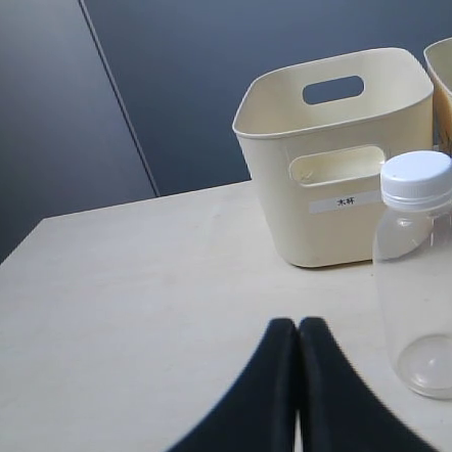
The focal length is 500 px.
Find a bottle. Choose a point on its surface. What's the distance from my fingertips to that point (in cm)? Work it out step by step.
Where the fingertips would meet: pixel (297, 356), depth ≈ 12.0 cm
Bottle: pixel (426, 276), depth ≈ 30.0 cm
Forward = object depth − fingertip depth = 30.0 − 12.0 = 18.0 cm
Right of the fingertips ≈ 8.0 cm
Down from the fingertips ≈ 0.0 cm
Total distance = √(forward² + right² + down²) = √(18.0² + 8.0² + 0.0²) = 19.7 cm
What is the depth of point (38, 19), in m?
0.956
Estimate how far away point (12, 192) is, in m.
1.085
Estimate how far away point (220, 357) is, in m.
0.422
